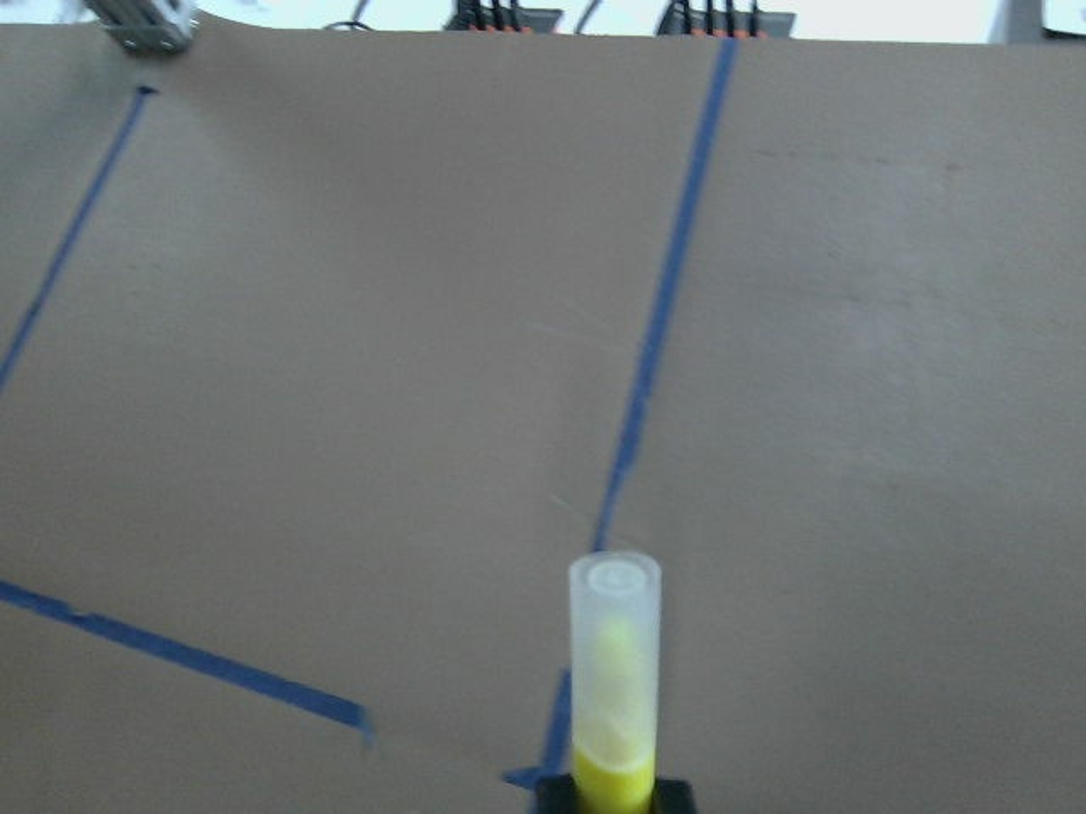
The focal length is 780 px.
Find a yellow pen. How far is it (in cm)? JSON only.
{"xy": [613, 585], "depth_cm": 13.2}
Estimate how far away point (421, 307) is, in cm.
43.4
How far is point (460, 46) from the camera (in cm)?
50.1
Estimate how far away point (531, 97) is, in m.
0.471
